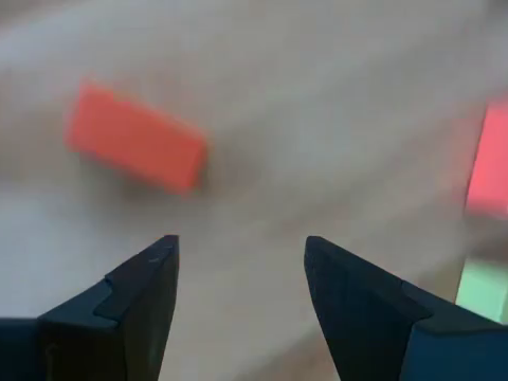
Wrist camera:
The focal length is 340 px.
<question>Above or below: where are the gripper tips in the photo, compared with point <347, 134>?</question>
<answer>Below.</answer>
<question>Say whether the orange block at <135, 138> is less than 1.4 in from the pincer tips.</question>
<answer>No.</answer>
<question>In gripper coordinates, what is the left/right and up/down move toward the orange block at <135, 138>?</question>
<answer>1.9 in left and 1.0 in up.</answer>
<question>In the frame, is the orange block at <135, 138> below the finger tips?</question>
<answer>No.</answer>
